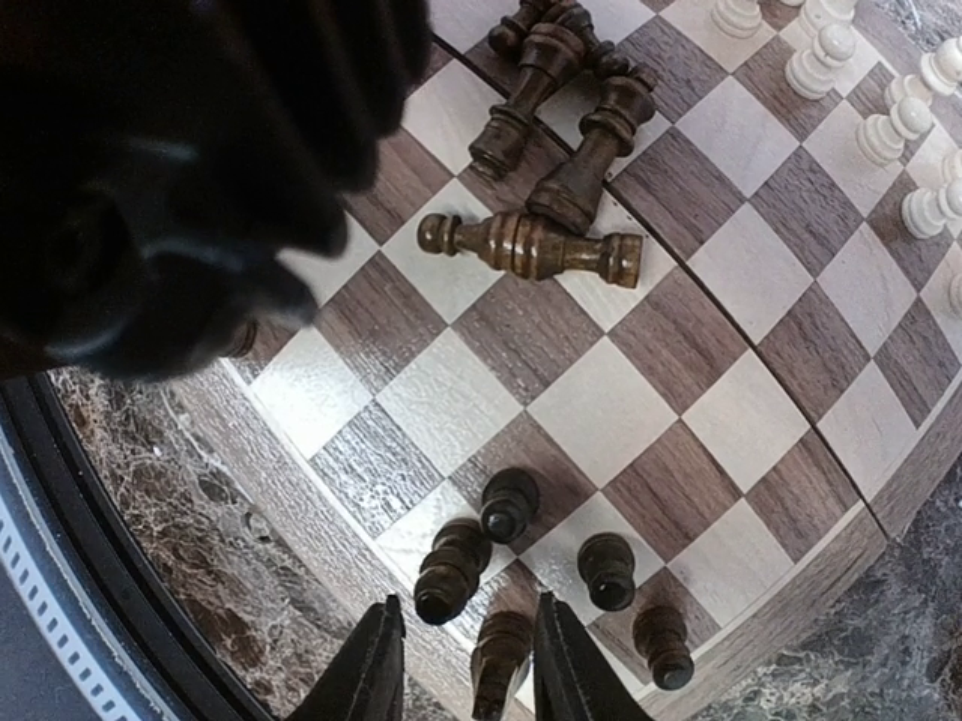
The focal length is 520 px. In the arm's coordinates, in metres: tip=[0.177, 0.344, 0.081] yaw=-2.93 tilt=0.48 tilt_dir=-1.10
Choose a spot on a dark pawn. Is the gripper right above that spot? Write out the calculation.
Dark pawn: at (513, 499)
Where the gripper would land: (477, 595)
Offset right in the picture: about 0.008 m
Offset up in the picture: about 0.021 m
Picture right, in the arm's axes = (cos(yaw), sin(yaw)) = (cos(-2.93), sin(-2.93)) = (-0.978, -0.210)
Picture up, in the arm's axes = (-sin(yaw), cos(yaw)) = (0.210, -0.978)
Move = offset right * picture right + offset up * picture up = 0.008 * (-0.978, -0.210) + 0.021 * (0.210, -0.978) = (-0.003, -0.022) m
New position = tip + move = (0.177, 0.344) + (-0.003, -0.022) = (0.174, 0.322) m
Distance to move = sqrt((-0.003)^2 + (-0.022)^2) = 0.022 m
Lined up (within 0.02 m)? 0.022 >= 0.02, so no
